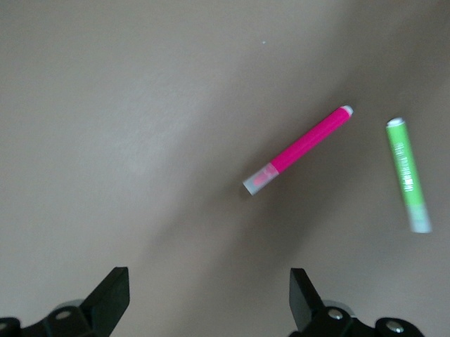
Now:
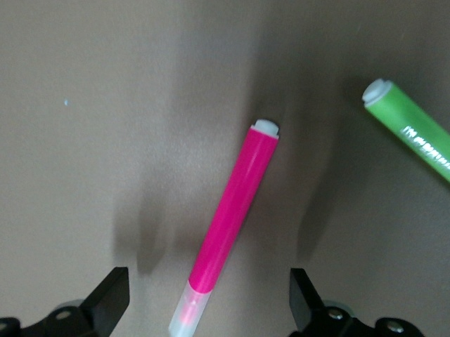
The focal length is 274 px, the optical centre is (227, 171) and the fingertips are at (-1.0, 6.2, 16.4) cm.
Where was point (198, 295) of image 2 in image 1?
[273, 170]
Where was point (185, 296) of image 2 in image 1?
[265, 170]
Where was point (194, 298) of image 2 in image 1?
[270, 171]
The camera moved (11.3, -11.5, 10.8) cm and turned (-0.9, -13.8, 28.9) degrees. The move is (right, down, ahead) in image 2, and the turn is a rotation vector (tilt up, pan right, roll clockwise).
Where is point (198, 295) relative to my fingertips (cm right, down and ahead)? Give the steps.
Same point in image 1: (273, 170)
Lens distortion: small
Without the rotation = (273, 170) rotated by (0.9, 13.8, -28.9) degrees = (334, 125)
Shift in y = 125 - 295 = -170 px
Pixels from centre = 125 - 171 = -46 px
Depth = (focal length * move down - pixels from centre * move ahead) / shift = (274 * (-11.5) - (-46) * 10.8) / (-170) = (-3151 - (-496.8)) / (-170) = -2654.2 / (-170) = 15.6 cm
Right of the camera = (x - centre x) * depth / focal length = (198 - 227) * 15.6 / 274 = -1.7 cm
Down from the camera = (y - centre y) * depth / focal length = (295 - 171) * 15.6 / 274 = 7.1 cm
Offset = (right, down, depth) - fingertips = (-1.7, 7.1, 15.6) - (-1.0, 6.2, 16.4) = (-0.7, 0.9, -0.8) cm
Between the fingers? yes
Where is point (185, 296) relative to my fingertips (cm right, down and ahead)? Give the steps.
Same point in image 1: (265, 170)
Lens distortion: small
Without the rotation = (265, 170) rotated by (0.9, 13.8, -28.9) degrees = (326, 129)
Shift in y = 129 - 296 = -167 px
Pixels from centre = 129 - 171 = -42 px
Depth = (focal length * move down - pixels from centre * move ahead) / shift = (274 * (-11.5) - (-42) * 10.8) / (-167) = (-3151 - (-453.6)) / (-167) = -2697.4 / (-167) = 16.2 cm
Right of the camera = (x - centre x) * depth / focal length = (185 - 227) * 16.2 / 274 = -2.5 cm
Down from the camera = (y - centre y) * depth / focal length = (296 - 171) * 16.2 / 274 = 7.4 cm
Offset = (right, down, depth) - fingertips = (-2.5, 7.4, 16.2) - (-1.0, 6.2, 16.4) = (-1.5, 1.2, -0.2) cm
Between the fingers? maybe
